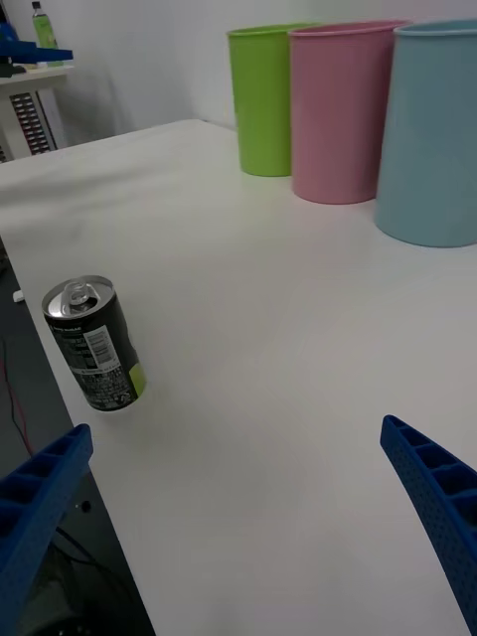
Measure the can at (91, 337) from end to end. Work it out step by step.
Real span ≈ 11.1 cm
Edge pixels: (72, 280), (116, 409)
Apparent span = √((116 − 72)² + (409 − 280)²) = 136 px
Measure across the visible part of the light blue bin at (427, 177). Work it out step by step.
Real span ≈ 25.9 cm
Edge pixels: (425, 24), (425, 244)
Apparent span = 244 − 24 = 220 px
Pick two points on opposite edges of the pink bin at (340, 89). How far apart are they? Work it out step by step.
Real span ≈ 26.5 cm
Edge pixels: (349, 22), (351, 201)
Apparent span = √((351 − 349)² + (201 − 22)²) = 179 px
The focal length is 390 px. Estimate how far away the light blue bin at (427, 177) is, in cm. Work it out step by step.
Depth = focal length × real span / apparent span = 390 × 25.9 / 220 = 45.9 cm
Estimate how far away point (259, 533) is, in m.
0.240
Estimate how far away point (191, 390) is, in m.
0.336
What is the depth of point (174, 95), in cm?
119.6
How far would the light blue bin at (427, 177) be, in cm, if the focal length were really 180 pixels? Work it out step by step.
Depth = focal length × real span / apparent span = 180 × 25.9 / 220 = 21.2 cm
